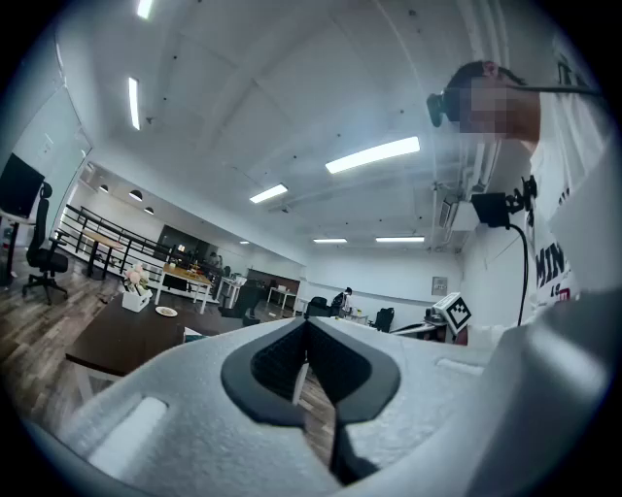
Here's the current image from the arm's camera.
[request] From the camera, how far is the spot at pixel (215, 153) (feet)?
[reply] 9.9 ft
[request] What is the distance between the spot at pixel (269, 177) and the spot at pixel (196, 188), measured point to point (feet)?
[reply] 6.8 ft
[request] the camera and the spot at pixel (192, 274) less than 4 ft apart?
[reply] No
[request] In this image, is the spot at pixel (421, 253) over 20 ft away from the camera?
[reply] No
